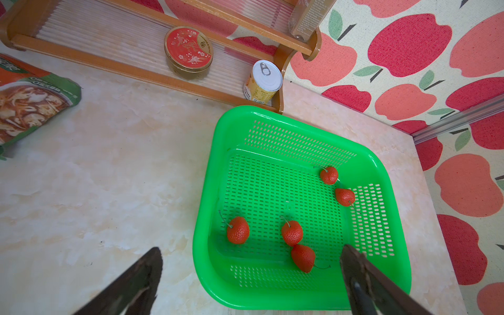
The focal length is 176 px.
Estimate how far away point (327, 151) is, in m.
0.375
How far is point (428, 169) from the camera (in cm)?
65.5
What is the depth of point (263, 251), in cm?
31.7
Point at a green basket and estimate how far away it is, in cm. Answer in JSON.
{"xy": [207, 207], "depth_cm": 22.1}
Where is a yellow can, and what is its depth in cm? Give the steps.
Pixel: (263, 81)
Edge pixels: (249, 76), (279, 89)
Size in the image = √((279 − 249)² + (89 − 76)²) = 33 px
Real size ≈ 7.0 cm
Depth = focal length × real size / size in the image = 176 × 7.0 / 33 = 37.3 cm
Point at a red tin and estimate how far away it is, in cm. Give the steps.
Pixel: (188, 52)
Edge pixels: (167, 59), (211, 45)
Size in the image = √((211 − 167)² + (59 − 45)²) = 46 px
Real size ≈ 9.8 cm
Depth = focal length × real size / size in the image = 176 × 9.8 / 46 = 37.5 cm
